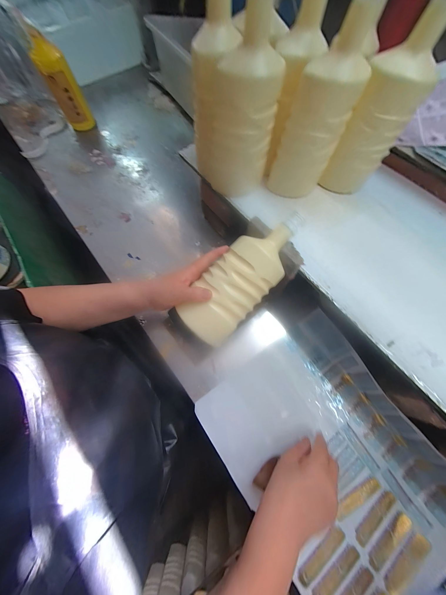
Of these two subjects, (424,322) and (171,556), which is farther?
(171,556)

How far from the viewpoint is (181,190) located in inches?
22.31

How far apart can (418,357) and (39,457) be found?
18.17 inches

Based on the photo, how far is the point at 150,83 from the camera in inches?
27.14

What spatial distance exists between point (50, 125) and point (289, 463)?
3.488 ft

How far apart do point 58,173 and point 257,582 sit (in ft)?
2.99

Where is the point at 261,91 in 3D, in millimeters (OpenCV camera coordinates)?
(52, -279, 262)

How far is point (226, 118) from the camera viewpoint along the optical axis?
0.29 m

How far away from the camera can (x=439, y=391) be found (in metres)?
0.27

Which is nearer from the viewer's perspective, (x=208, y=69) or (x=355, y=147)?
(x=208, y=69)

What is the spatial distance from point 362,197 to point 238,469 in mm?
574

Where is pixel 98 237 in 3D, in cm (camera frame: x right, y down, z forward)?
(-31.9, -15.3, 49.5)

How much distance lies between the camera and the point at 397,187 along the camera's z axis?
417 millimetres

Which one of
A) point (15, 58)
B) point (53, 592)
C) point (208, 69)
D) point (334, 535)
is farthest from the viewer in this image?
point (15, 58)

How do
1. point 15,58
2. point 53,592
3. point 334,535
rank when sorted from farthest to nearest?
1. point 15,58
2. point 334,535
3. point 53,592

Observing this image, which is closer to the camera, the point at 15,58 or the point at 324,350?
the point at 324,350

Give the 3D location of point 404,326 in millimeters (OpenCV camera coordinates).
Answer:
(286, 46, 306)

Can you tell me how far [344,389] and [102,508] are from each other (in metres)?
0.41

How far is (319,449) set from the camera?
0.30m

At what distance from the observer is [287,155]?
33.8 cm

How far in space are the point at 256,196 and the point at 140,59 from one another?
808 millimetres

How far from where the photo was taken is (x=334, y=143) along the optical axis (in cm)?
32.5

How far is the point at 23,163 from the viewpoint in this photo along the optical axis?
1010 mm
